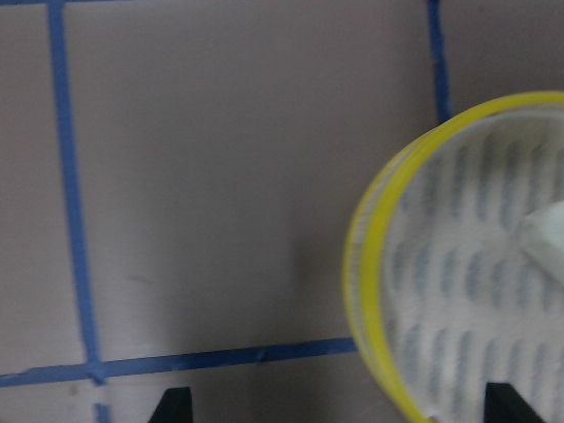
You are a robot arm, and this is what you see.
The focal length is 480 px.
Tell me how far into the scene the spot at (201,38) sits, measured from the camera. (in centimetres) Answer: about 31.2 cm
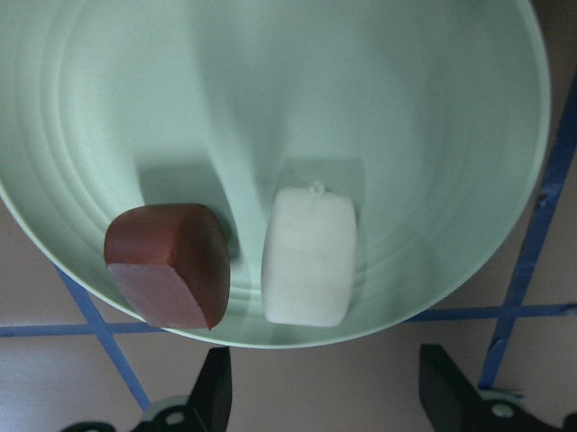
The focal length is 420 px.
Tell me how far into the scene the spot at (438,314) sits, measured from the camera. (in centimetres) Answer: about 23.6 cm
